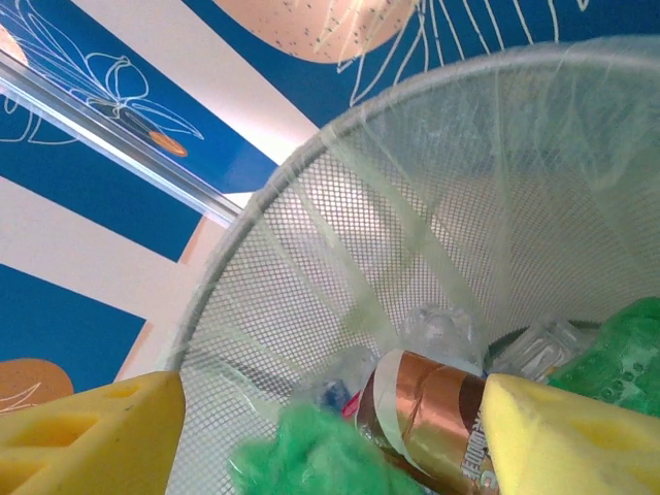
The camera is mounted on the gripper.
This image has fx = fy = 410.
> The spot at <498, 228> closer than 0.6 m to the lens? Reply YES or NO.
YES
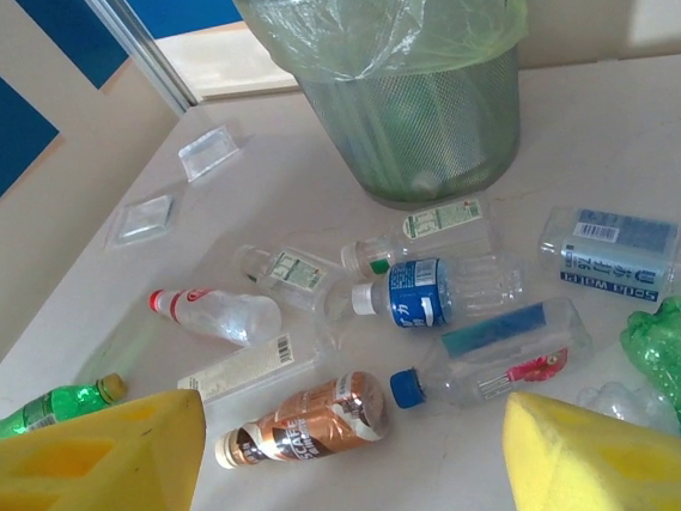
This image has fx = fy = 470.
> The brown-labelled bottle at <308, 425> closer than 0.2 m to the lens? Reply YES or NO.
NO
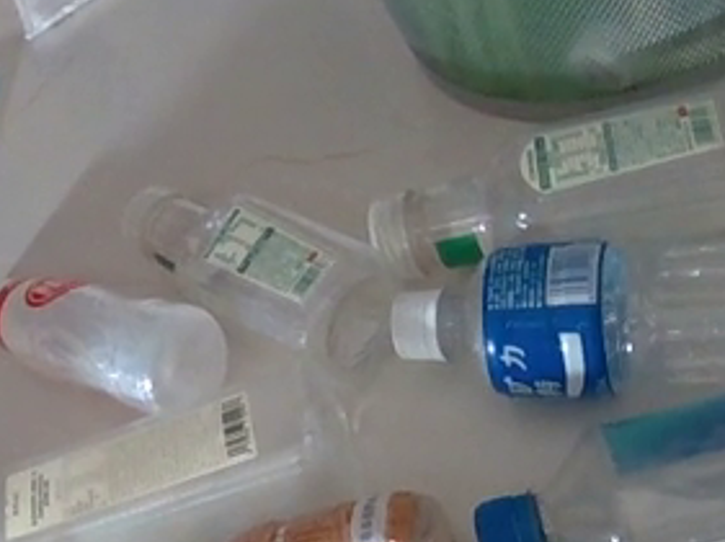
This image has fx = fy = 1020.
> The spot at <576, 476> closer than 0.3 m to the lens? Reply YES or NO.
NO
